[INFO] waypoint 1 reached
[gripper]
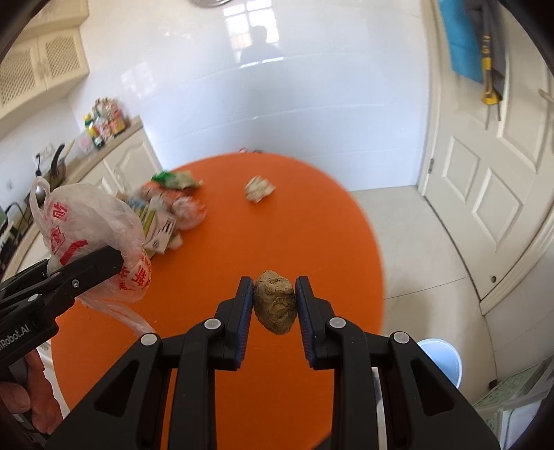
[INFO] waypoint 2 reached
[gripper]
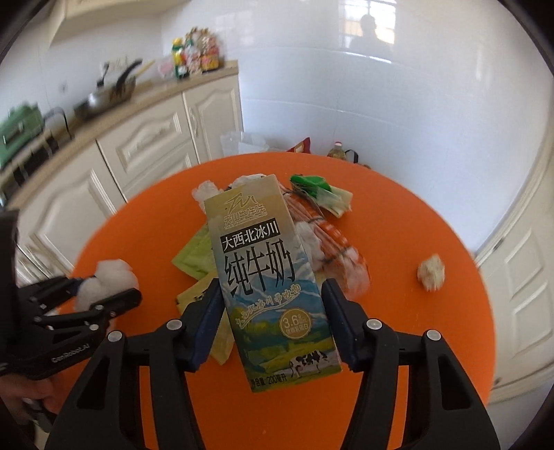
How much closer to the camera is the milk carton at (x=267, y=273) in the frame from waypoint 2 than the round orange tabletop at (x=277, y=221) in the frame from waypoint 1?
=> 156 mm
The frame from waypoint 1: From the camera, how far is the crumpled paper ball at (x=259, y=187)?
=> 280 mm
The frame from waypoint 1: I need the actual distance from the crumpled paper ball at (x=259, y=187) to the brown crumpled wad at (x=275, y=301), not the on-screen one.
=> 195 mm
